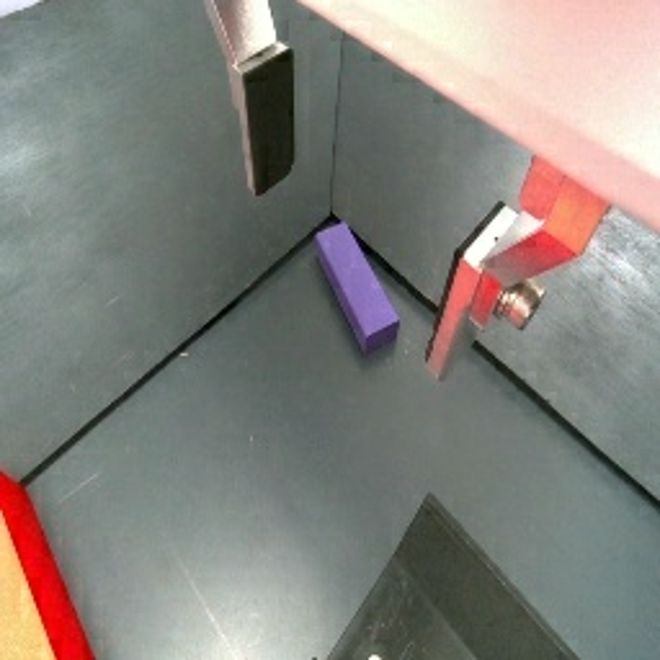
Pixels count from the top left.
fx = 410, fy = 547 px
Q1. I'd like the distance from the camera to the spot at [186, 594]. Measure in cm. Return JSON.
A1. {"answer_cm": 25.6}

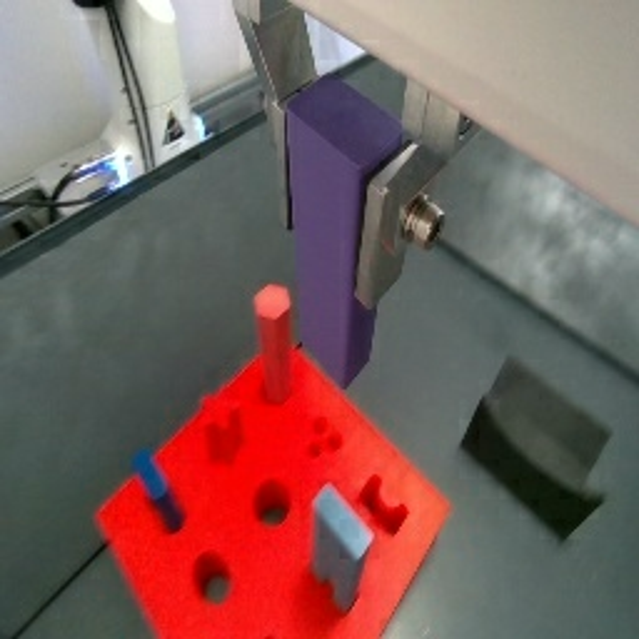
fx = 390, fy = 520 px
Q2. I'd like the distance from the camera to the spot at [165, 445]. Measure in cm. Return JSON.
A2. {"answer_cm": 38.5}

